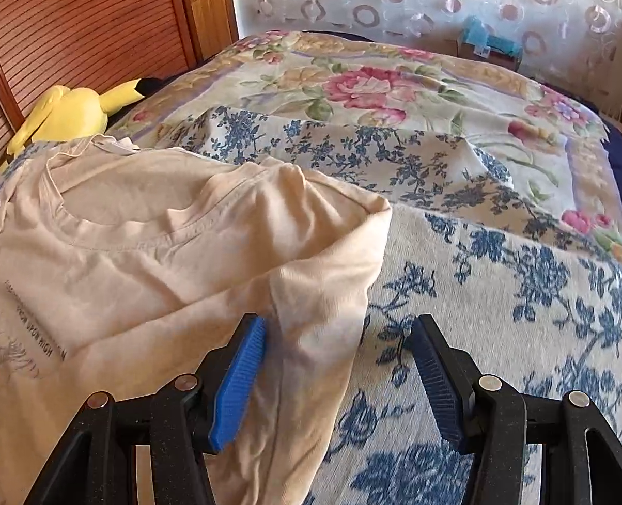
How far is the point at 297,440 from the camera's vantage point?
3.69 inches

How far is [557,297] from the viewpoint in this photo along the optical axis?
11.4 cm

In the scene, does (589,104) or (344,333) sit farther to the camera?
(589,104)

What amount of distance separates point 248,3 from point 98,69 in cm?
139.2

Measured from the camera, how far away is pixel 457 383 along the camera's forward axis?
7.3 centimetres

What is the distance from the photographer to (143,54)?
798mm

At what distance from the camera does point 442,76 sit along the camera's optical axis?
0.784 meters

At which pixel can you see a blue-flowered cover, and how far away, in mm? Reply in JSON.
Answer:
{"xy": [521, 292], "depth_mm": 118}

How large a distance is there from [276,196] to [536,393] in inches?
5.79

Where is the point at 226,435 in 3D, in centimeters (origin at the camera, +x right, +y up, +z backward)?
(-2.2, -4.7, -7.0)

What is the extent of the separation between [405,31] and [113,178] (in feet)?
5.824

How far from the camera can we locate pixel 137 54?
0.776 metres

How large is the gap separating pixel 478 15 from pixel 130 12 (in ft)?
5.141

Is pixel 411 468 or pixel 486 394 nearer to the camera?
pixel 486 394

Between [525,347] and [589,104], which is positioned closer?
[525,347]

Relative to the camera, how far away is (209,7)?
55.22 inches

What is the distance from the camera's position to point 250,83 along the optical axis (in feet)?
2.698

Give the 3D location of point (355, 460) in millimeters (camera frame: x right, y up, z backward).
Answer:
(14, -72, -92)

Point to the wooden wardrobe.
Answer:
(56,7)
